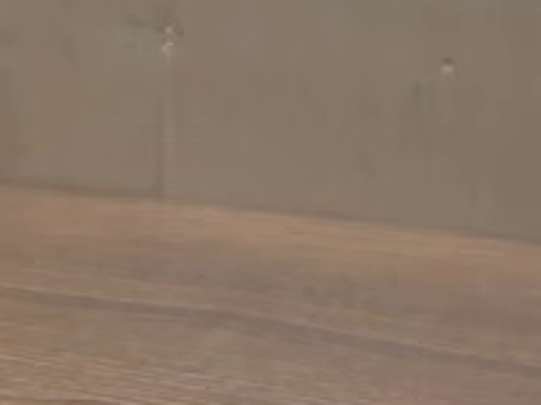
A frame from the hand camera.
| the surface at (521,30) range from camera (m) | 0.57 |
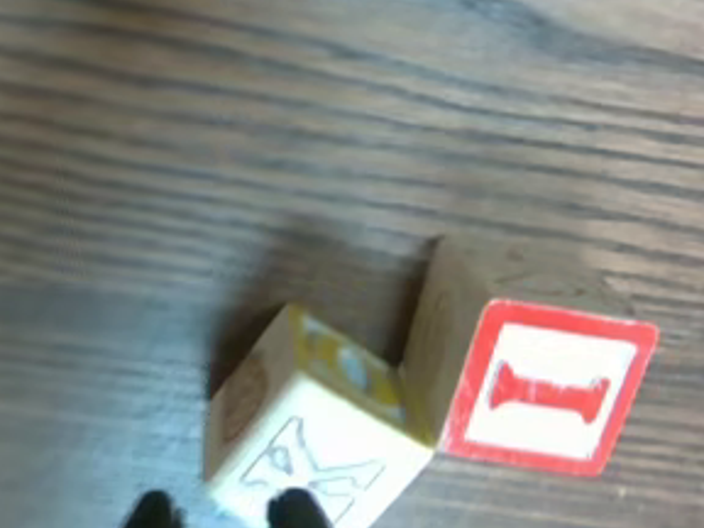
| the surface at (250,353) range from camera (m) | 0.16 |
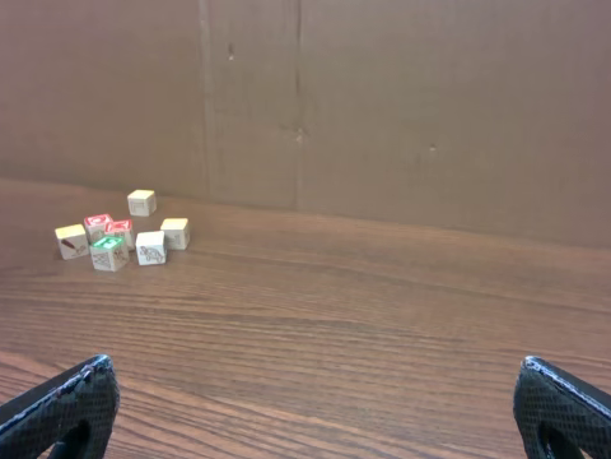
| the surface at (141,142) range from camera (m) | 0.68 |
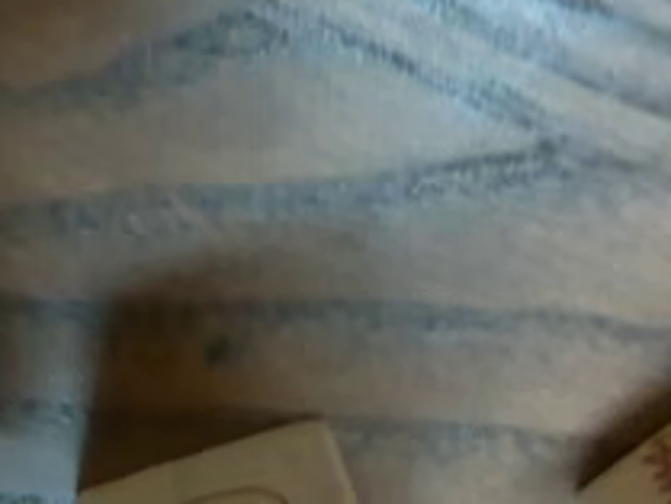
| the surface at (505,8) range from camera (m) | 0.10 |
